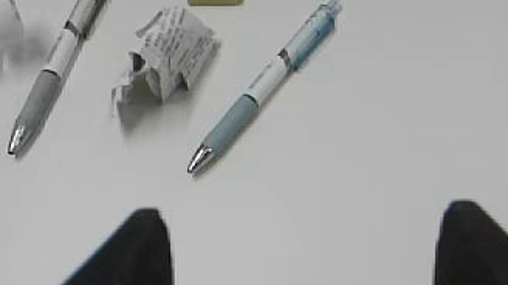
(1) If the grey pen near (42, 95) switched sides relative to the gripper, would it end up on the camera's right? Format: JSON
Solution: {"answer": "yes"}
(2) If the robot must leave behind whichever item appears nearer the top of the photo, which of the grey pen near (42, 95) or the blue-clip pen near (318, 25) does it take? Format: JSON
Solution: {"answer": "the grey pen"}
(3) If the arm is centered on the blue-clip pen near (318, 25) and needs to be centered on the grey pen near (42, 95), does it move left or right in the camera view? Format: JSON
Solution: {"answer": "left"}
